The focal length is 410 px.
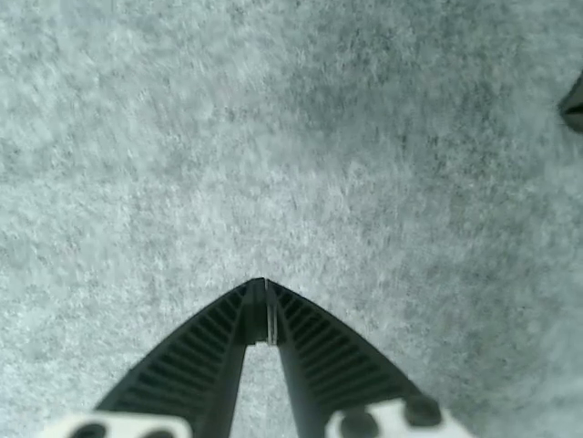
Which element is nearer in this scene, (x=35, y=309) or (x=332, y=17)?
(x=332, y=17)

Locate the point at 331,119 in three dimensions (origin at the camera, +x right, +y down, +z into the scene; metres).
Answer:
(0.017, -0.043, 0.173)

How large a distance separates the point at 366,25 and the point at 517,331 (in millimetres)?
165

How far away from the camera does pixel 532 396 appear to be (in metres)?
0.224

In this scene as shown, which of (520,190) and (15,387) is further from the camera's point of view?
(15,387)

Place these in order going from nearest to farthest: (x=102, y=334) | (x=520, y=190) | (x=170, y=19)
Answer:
(x=170, y=19) → (x=520, y=190) → (x=102, y=334)

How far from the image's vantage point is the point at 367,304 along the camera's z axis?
8.02 inches

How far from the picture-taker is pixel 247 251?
0.193m

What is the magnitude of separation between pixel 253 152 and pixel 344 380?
0.113m

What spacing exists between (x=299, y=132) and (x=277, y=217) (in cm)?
3.9

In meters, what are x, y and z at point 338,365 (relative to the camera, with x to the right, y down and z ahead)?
(0.011, 0.032, 0.092)

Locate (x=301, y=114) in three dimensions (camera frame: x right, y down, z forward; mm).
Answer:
(5, -44, 173)

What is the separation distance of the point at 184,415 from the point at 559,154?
0.599 feet

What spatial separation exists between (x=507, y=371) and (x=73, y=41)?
25.7 centimetres

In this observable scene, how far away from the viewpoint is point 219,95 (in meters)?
0.170

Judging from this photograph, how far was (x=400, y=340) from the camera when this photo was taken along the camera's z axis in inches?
8.31

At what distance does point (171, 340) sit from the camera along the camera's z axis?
9.9 cm

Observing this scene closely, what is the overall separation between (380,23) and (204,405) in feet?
0.488

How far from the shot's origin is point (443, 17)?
0.530ft

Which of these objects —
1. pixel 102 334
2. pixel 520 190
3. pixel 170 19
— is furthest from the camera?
pixel 102 334

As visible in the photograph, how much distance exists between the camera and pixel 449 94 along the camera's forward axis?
17.1 centimetres

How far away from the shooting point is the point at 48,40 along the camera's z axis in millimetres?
163

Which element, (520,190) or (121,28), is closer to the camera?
(121,28)
